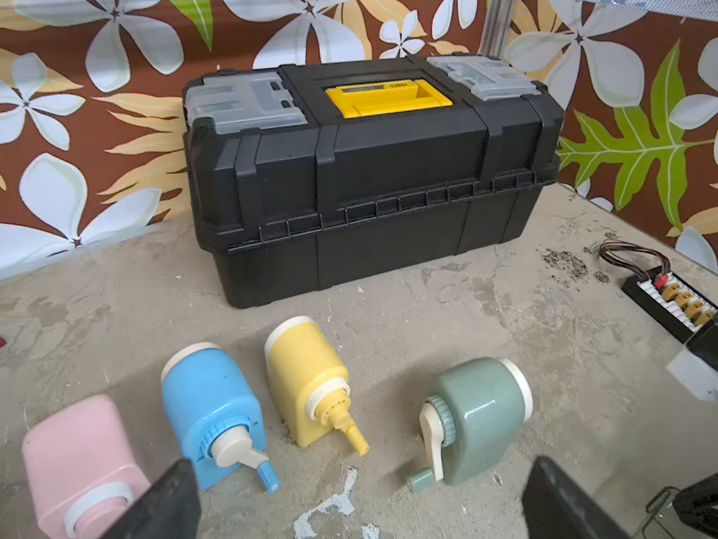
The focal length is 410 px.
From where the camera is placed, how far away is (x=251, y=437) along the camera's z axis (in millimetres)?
314

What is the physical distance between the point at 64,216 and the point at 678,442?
0.697 m

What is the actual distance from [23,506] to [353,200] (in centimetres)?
34.3

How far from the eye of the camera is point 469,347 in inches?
16.85

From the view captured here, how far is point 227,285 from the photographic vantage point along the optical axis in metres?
0.420

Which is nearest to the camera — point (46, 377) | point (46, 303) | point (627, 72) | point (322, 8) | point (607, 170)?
point (46, 377)

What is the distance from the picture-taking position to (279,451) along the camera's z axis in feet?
1.142

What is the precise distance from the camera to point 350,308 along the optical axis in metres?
0.458

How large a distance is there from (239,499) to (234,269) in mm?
184

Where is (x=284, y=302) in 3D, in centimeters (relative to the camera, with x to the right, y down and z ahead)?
(-8.3, 3.4, 46.0)

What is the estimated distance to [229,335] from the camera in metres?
0.426

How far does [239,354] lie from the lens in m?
0.411

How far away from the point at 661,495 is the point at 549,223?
0.348m

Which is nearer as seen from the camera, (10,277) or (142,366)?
(142,366)

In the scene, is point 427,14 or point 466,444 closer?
point 466,444

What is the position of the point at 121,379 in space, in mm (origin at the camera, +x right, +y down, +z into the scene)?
(-219, 94, 387)

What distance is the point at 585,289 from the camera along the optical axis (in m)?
0.495

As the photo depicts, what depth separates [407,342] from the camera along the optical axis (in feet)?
1.411

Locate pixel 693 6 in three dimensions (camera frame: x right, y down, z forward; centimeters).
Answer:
(38.7, -28.5, 44.9)

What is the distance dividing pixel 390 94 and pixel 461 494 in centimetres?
36.1

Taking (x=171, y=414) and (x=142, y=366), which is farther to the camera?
(x=142, y=366)

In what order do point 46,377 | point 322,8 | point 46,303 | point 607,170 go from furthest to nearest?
point 607,170 → point 322,8 → point 46,303 → point 46,377

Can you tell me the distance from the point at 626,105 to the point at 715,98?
0.113 meters
